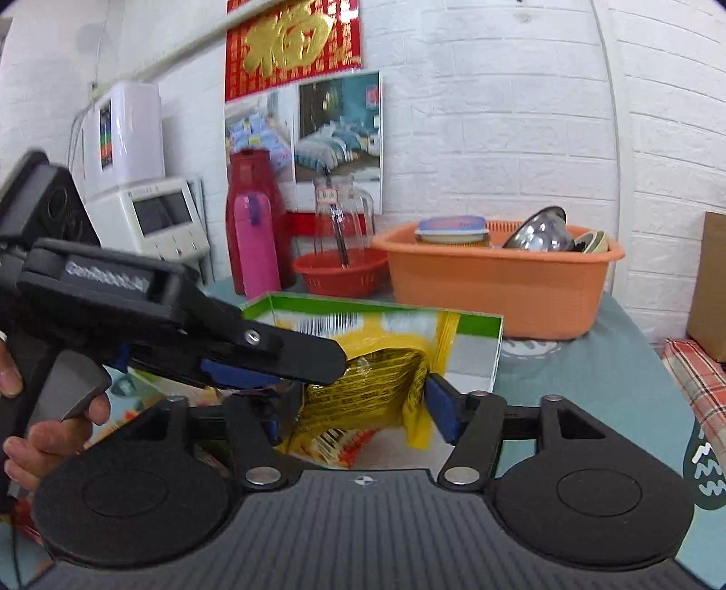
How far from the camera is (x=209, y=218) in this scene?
779 millimetres

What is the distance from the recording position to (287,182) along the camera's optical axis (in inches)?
25.31

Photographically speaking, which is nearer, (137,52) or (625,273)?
(625,273)

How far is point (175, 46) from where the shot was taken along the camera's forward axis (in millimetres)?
609

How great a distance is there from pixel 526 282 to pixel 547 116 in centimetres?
34.1

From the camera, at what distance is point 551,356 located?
0.324 metres

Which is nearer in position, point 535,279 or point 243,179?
point 535,279

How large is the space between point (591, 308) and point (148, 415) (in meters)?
0.398

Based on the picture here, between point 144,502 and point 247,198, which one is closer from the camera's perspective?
point 144,502

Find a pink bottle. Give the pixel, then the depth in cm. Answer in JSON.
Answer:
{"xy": [256, 242], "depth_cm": 50.0}

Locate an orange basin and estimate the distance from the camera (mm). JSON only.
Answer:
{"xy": [494, 285], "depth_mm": 336}

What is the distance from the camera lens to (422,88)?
0.509 meters

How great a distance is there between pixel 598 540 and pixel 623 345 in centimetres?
39.0

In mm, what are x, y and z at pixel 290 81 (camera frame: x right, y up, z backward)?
(-153, 436, -573)

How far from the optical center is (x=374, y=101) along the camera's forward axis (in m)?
0.526

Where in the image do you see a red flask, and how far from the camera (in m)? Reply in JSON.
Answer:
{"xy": [247, 181], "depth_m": 0.564}

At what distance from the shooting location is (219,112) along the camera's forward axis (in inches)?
26.28

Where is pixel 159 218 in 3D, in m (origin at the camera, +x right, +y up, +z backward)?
(-0.476, 0.181, -0.662)

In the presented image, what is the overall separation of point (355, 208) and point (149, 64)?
80.5 centimetres

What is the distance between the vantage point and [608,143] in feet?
1.366
